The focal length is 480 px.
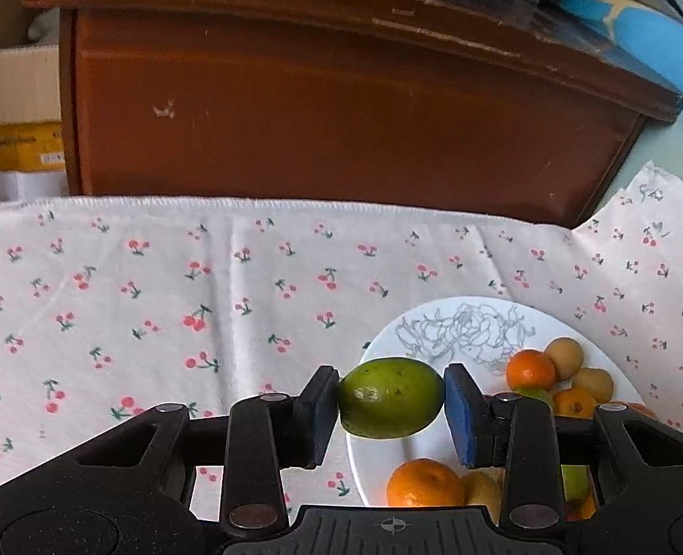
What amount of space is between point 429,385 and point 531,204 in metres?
0.31

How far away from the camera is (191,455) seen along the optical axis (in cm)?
9.0

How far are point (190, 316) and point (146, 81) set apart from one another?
0.14 metres

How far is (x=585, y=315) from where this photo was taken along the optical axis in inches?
13.31

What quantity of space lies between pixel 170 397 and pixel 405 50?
236mm

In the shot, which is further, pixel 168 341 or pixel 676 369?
pixel 676 369

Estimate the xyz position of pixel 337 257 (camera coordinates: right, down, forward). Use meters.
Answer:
(-0.002, -0.013, 0.316)

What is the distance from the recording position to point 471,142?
332 millimetres

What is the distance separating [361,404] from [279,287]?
6.35 inches

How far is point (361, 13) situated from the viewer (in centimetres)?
23.4

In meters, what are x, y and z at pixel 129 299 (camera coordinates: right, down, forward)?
(-0.122, 0.013, 0.256)

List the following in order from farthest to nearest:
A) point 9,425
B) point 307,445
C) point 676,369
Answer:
point 676,369, point 9,425, point 307,445

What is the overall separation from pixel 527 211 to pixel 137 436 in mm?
381

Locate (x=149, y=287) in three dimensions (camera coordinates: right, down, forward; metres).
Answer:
(-0.113, 0.006, 0.265)

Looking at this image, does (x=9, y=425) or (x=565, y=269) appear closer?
(x=9, y=425)

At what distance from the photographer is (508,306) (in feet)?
1.00

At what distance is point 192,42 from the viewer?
0.792 feet

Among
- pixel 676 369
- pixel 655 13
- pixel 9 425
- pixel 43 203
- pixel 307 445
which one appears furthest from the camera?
pixel 655 13

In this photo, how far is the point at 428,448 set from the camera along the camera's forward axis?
230 mm

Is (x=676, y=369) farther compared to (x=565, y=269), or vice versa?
(x=565, y=269)

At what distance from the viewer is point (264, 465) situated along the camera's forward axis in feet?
0.26

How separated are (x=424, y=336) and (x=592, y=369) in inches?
4.25

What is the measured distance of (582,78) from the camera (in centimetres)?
28.3
